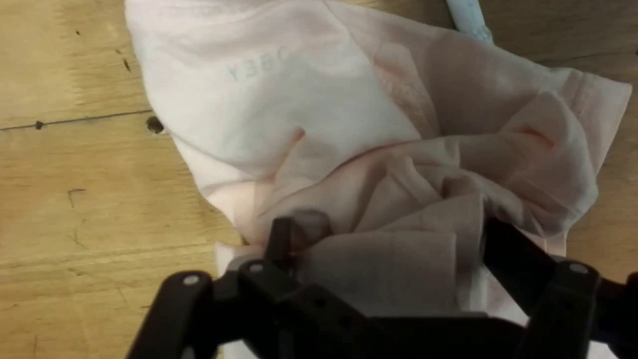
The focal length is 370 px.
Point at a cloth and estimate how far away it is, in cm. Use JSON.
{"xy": [357, 122], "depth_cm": 14.0}
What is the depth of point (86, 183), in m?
0.211
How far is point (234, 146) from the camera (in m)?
0.151
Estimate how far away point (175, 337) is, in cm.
8.5
